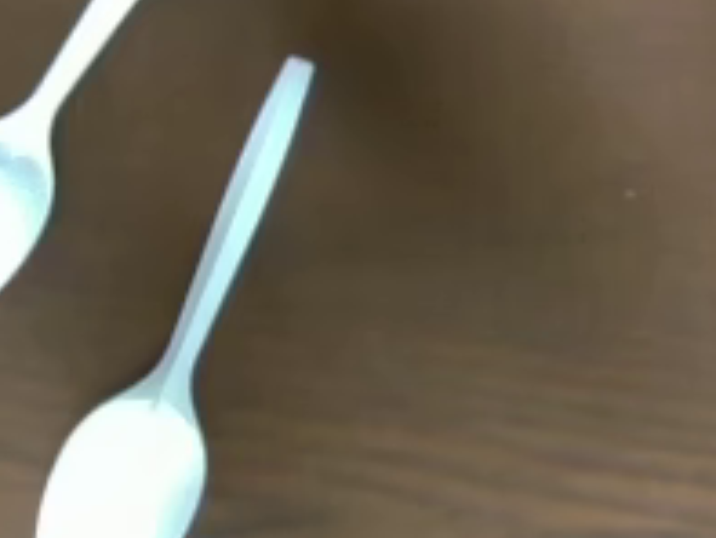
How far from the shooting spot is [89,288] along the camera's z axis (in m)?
0.324

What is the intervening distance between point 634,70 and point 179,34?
13.6 cm

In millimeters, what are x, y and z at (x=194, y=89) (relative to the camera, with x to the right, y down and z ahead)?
(-46, -51, 343)

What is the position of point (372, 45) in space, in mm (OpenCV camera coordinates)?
(5, -66, 352)

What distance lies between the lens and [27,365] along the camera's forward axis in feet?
1.042

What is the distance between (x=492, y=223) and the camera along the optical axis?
1.117 feet

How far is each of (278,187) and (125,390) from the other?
0.071 m

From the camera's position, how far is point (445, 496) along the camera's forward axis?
318 mm

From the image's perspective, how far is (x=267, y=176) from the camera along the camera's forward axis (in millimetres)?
337

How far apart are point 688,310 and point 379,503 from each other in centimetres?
10.6

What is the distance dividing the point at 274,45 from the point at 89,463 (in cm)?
13.0

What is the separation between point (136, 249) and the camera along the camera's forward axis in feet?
1.078

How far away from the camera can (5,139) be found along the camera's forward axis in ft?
1.084

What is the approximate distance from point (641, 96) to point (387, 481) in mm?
140

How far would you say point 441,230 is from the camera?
13.32 inches

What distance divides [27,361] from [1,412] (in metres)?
0.015

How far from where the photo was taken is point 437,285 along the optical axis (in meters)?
0.334

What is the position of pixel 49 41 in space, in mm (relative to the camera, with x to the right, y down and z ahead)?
(-87, -65, 343)

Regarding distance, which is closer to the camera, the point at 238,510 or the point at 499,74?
the point at 238,510
